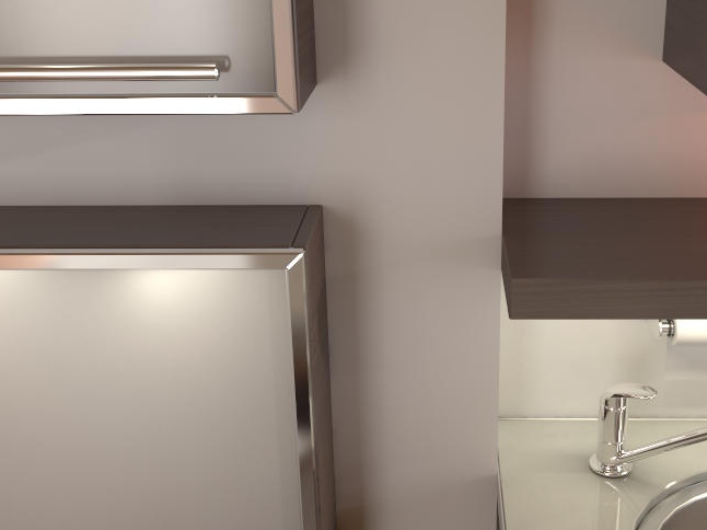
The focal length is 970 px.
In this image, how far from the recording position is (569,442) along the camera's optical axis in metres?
1.41

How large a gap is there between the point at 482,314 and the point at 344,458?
285mm

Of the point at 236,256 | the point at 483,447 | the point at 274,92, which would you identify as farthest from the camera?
the point at 483,447

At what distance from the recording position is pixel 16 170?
1.24 m

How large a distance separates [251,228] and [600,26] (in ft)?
1.75

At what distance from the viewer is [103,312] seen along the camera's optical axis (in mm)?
1121

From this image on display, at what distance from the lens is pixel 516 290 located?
108 centimetres

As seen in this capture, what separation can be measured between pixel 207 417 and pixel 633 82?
0.70 metres

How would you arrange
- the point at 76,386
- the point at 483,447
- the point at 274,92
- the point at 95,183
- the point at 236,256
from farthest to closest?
the point at 483,447 > the point at 95,183 > the point at 76,386 > the point at 236,256 > the point at 274,92

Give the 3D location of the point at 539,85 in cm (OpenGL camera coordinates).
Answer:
(25, 24, -129)

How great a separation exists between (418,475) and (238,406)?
12.9 inches

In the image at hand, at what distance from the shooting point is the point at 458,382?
4.25ft

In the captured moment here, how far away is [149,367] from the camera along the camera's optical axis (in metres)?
1.14

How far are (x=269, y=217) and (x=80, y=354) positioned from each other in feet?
0.88

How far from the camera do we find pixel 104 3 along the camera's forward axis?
3.26ft

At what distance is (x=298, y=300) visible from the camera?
1.09 metres

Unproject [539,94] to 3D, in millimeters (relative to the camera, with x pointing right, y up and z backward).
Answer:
(251, 231, -1295)

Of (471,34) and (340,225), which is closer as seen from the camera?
(471,34)

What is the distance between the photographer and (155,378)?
1147 millimetres

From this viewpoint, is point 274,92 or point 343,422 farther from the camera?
point 343,422

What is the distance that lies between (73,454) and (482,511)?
0.55 m

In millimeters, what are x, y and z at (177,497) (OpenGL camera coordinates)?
(-211, -281, -1206)

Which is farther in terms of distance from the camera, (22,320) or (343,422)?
(343,422)
